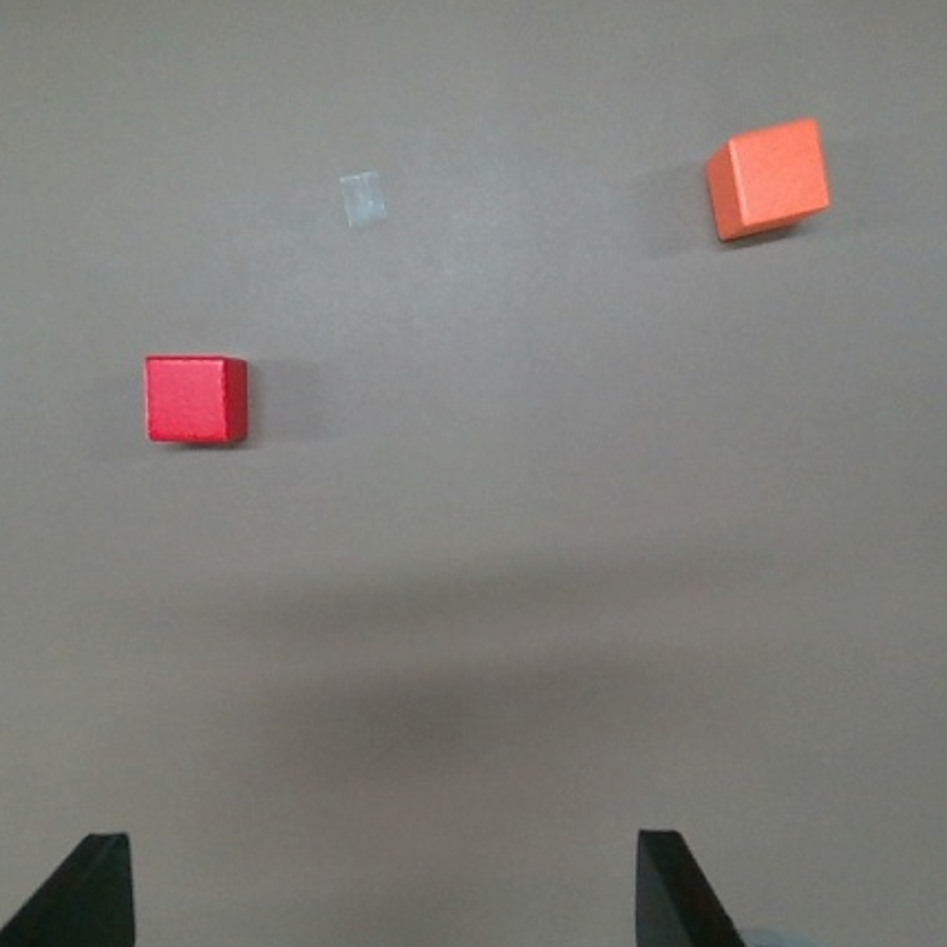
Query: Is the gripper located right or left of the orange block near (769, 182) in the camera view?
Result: left
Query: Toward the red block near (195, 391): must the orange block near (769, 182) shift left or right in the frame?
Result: left
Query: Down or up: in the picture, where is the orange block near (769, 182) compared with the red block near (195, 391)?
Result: up
